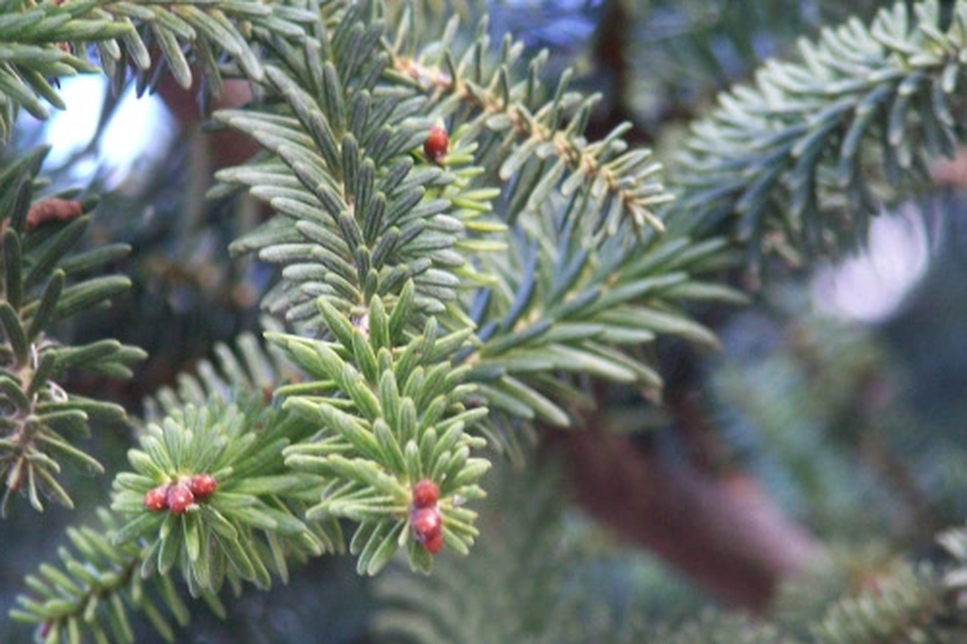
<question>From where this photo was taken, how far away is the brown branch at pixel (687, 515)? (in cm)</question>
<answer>50.6 cm</answer>
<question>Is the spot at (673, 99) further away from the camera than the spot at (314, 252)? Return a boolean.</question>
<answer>True</answer>
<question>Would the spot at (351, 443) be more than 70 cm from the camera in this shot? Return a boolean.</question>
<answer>False</answer>
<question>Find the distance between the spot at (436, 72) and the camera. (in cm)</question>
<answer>34.6 cm</answer>
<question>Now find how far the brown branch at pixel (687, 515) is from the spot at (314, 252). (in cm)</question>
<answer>21.6 cm</answer>
